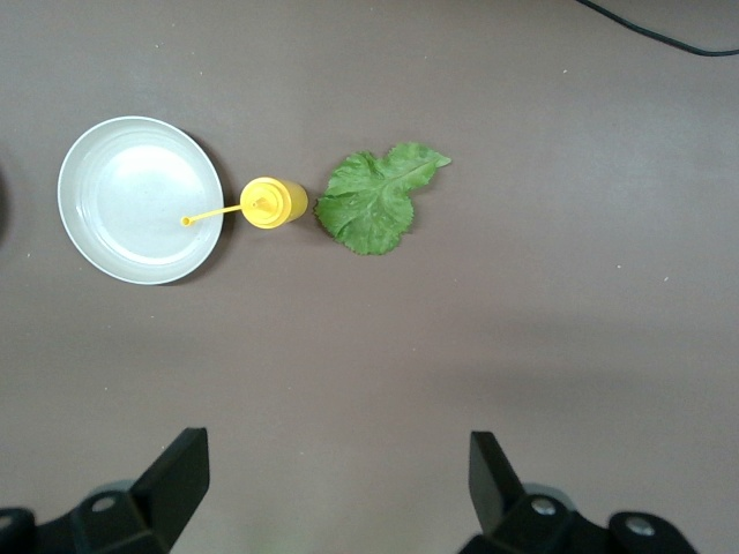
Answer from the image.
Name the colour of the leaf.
green
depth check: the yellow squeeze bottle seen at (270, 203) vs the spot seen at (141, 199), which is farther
The spot seen at (141, 199)
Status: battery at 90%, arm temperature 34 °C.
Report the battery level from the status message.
90%
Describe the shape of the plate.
round
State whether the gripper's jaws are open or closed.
open
